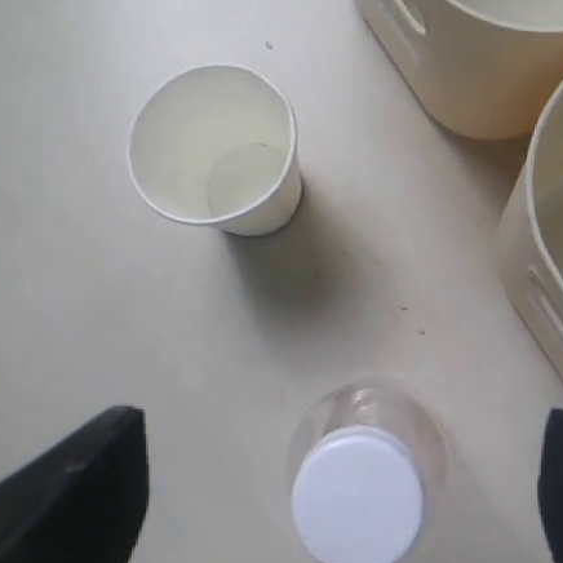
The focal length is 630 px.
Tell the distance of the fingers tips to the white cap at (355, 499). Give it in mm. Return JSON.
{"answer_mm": 71}

